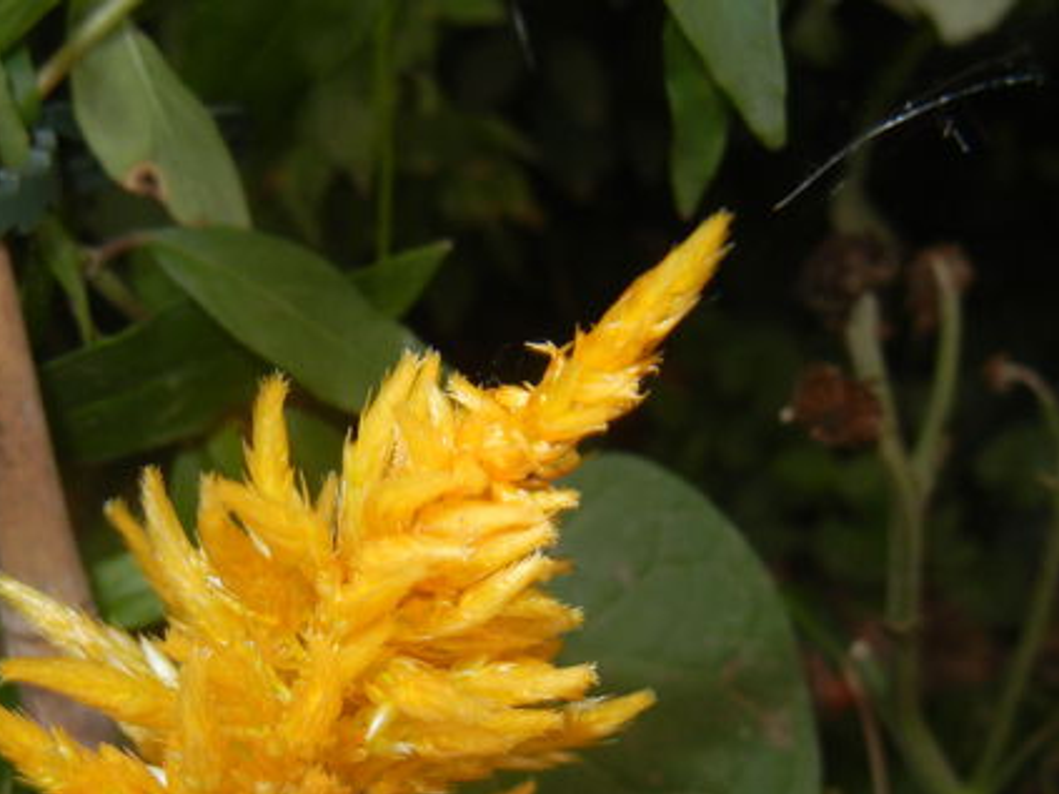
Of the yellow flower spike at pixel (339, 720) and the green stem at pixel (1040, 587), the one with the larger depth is the green stem.
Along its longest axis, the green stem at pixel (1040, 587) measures 59 millimeters.
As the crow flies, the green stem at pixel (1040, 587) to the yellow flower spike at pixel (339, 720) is 153 millimeters.
